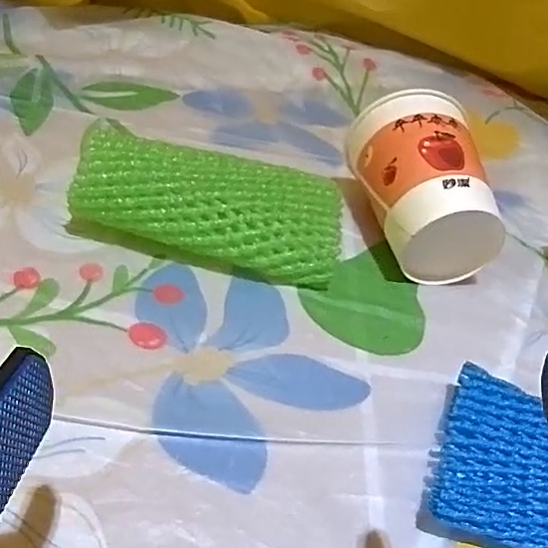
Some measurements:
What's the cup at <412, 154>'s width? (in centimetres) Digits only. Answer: 5.6
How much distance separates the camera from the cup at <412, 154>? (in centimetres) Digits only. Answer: 28.7
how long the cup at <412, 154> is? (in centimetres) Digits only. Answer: 10.2
